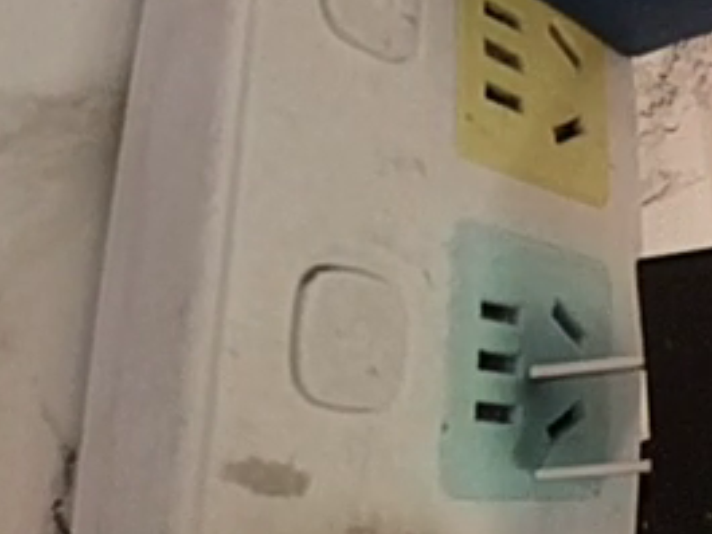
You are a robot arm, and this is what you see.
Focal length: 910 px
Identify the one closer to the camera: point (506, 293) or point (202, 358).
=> point (202, 358)
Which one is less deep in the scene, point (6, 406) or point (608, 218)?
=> point (6, 406)
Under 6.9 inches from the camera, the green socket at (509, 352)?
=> yes
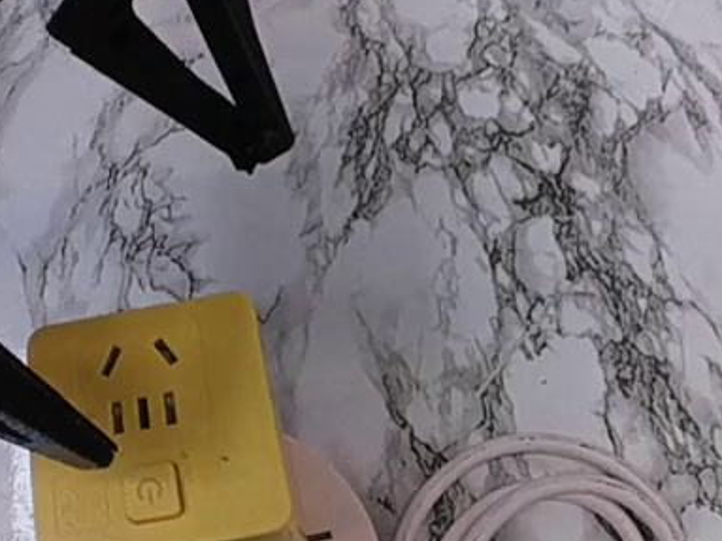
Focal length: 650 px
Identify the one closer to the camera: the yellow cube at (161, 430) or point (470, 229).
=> the yellow cube at (161, 430)
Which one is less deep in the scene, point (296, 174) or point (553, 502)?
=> point (553, 502)
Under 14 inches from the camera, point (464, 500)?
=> yes
